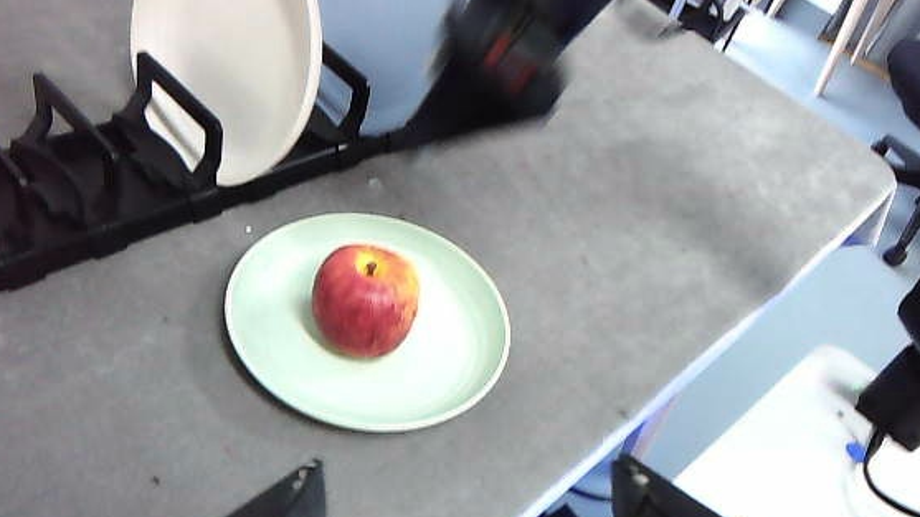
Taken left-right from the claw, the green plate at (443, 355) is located 0.02 metres to the left.
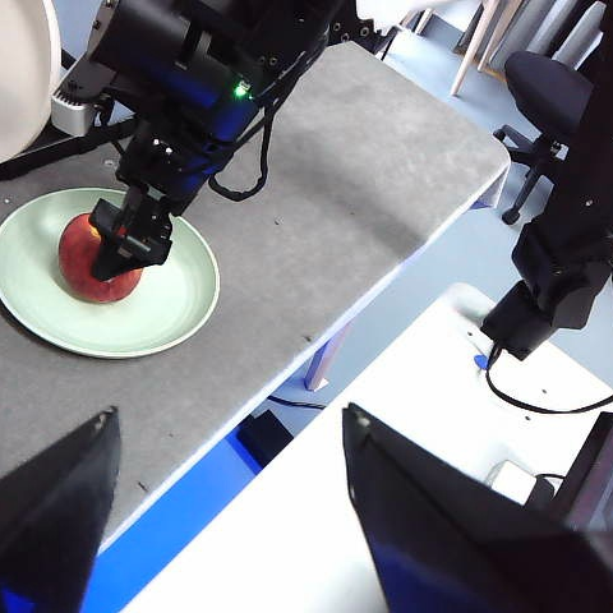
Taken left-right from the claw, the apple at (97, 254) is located 0.11 metres to the left.
